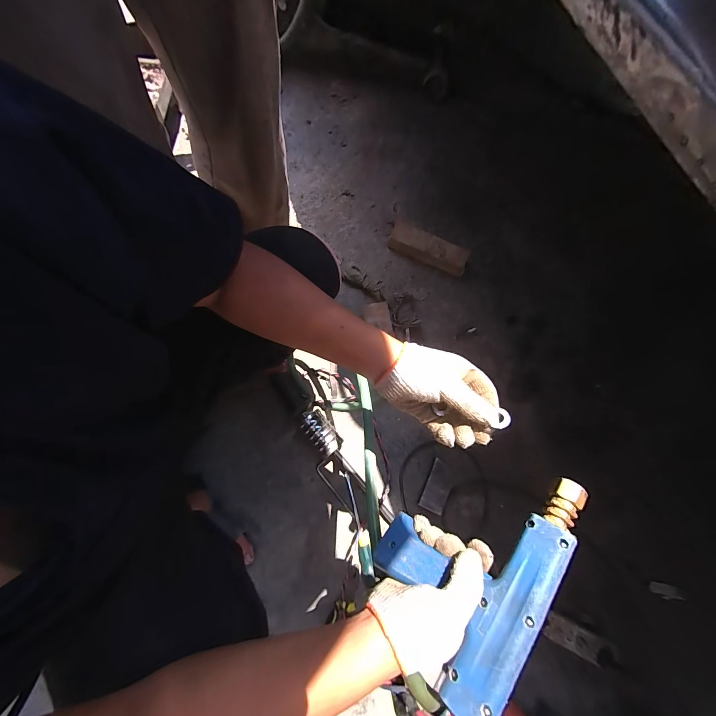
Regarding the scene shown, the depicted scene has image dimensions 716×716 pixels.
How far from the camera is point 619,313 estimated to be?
85.4 cm

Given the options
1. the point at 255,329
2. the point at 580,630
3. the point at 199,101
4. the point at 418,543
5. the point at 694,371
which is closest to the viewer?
the point at 418,543

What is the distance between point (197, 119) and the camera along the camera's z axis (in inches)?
17.92

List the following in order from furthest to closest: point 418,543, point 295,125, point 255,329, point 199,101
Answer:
1. point 295,125
2. point 199,101
3. point 255,329
4. point 418,543

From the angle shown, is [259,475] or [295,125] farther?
[295,125]

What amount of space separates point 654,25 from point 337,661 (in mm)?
541

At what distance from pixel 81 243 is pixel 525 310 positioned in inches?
37.94

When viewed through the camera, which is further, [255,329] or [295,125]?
[295,125]

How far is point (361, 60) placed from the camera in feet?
3.128

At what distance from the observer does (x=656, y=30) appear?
213mm

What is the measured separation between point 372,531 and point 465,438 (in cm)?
17.4

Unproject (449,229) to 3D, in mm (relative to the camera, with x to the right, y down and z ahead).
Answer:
(270, -379, 916)

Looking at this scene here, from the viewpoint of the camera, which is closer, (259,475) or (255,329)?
(255,329)

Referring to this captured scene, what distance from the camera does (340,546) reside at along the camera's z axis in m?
0.694

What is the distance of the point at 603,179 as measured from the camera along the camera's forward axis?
88.1 cm

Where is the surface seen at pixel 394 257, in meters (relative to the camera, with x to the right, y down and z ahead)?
(0.106, -0.286, 0.889)

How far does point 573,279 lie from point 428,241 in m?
0.422

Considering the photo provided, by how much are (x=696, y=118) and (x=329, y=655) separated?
1.641 ft

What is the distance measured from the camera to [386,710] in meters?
0.631

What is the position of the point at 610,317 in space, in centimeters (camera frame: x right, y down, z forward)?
(69.5, -11.1, 85.6)

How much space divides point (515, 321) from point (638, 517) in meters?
0.589

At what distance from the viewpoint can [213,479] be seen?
703 millimetres

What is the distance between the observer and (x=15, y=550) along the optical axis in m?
0.183
